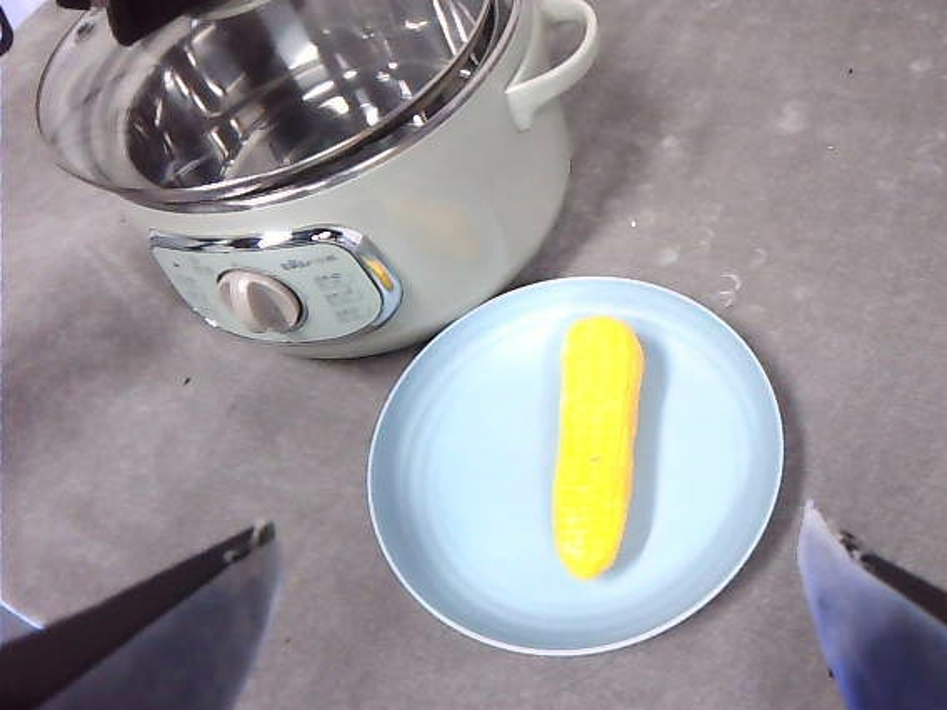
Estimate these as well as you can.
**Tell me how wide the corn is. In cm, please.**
3.5 centimeters

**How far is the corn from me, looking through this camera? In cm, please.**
34.4 centimeters

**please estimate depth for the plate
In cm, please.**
37.3 centimeters

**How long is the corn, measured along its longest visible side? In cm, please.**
12.9 centimeters

